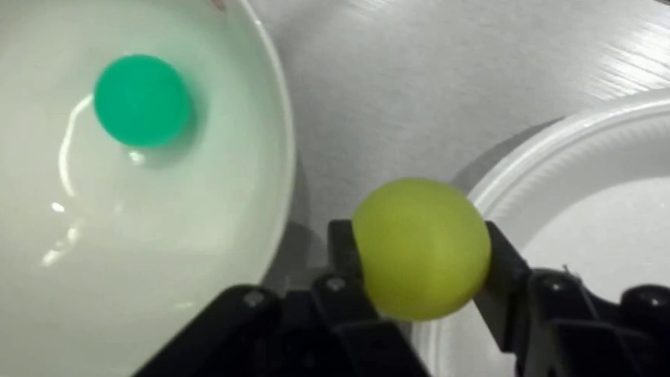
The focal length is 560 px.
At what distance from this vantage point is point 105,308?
0.796 ft

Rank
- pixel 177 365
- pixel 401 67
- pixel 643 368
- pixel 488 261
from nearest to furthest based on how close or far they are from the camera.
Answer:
pixel 177 365 < pixel 643 368 < pixel 488 261 < pixel 401 67

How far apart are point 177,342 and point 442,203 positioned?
0.274 feet

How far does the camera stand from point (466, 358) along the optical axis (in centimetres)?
25.3

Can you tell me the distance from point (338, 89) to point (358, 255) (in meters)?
0.140

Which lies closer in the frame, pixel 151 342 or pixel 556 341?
pixel 556 341

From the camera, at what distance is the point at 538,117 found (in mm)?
263

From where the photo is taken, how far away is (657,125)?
0.238 m

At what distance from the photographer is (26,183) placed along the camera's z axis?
0.850 ft

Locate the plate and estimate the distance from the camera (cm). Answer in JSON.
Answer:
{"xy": [662, 245], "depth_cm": 25.9}

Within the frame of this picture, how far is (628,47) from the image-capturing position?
0.260 metres

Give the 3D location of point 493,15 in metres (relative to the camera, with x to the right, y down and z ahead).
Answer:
(0.073, -0.080, 0.263)

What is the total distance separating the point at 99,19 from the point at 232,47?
0.076 m

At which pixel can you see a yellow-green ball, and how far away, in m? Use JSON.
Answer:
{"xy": [422, 245], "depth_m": 0.150}

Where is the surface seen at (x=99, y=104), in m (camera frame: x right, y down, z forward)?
(-0.102, -0.036, 0.236)

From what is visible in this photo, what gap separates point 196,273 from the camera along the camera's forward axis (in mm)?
249

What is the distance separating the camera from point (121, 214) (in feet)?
0.865

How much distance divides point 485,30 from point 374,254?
0.509 feet

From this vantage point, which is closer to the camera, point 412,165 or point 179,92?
point 179,92
